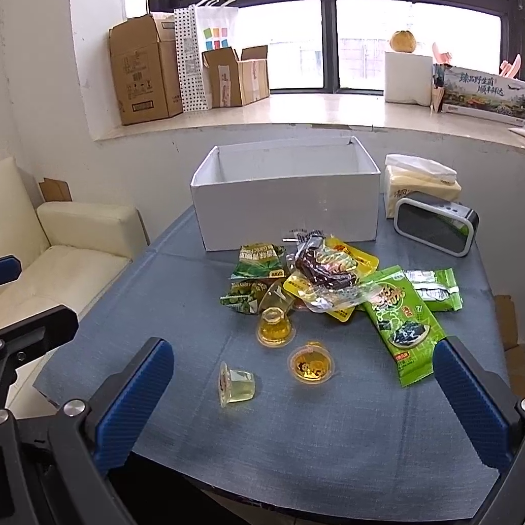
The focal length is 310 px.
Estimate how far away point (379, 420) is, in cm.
26.4
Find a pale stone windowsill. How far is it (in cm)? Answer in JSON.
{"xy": [321, 110], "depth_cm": 81.8}
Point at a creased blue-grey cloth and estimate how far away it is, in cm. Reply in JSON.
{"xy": [355, 445], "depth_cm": 24.5}
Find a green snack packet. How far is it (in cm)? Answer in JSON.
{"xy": [403, 319], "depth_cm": 33.8}
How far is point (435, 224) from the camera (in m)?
0.462
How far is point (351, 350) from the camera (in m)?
0.338
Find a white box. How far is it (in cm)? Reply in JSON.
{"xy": [259, 191], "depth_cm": 45.1}
